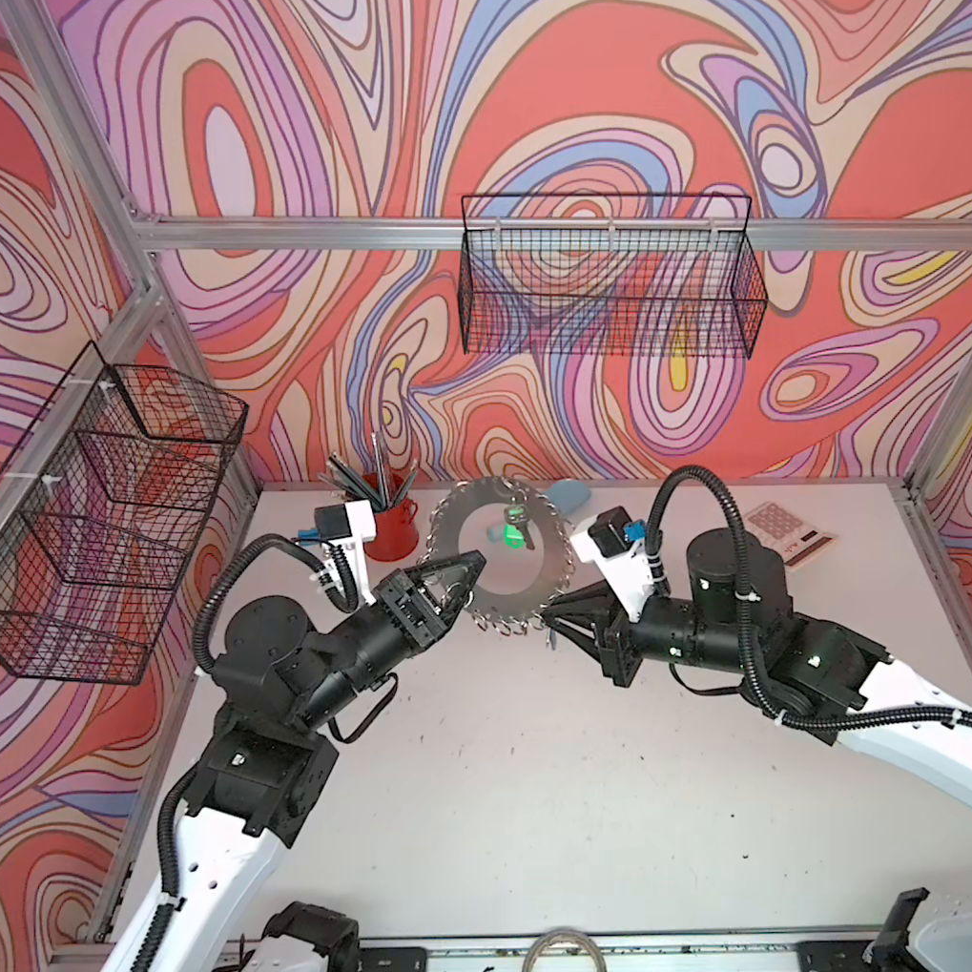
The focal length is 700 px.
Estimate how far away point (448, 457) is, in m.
1.24
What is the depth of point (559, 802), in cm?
87.9
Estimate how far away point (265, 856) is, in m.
0.48
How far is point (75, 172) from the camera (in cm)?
83.5
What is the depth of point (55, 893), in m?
0.78
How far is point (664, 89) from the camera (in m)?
0.83
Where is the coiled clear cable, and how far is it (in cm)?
(550, 934), 76.1 cm
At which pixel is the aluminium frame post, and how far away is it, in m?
(32, 10), 0.729 m
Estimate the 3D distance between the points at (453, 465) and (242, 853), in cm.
86.5
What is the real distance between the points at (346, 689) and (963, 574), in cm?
104.6
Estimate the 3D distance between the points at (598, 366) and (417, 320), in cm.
29.0
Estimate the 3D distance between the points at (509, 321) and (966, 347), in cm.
71.3
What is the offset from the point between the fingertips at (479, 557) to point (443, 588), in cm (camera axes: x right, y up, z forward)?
-3.0, -2.7, -1.8
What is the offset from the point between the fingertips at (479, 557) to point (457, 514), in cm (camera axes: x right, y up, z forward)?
-2.2, 4.0, 1.2
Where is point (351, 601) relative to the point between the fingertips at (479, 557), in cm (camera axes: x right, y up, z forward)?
-9.2, -3.4, -8.2
